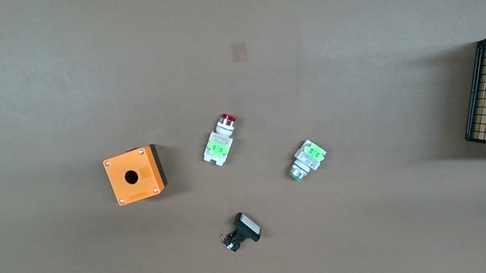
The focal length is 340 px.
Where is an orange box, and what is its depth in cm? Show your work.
Position in the image: (134, 171)
Endpoints: (110, 183), (160, 166)
Size in pixels = √((160 - 110)² + (183 - 166)²) = 53 px
Physical size ≈ 8.3 cm
Distance = focal length · physical size / size in pixels = 340 · 8.3 / 53 = 53.2 cm
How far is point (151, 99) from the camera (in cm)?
56.3
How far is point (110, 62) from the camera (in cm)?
55.6
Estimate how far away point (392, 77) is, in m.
0.534
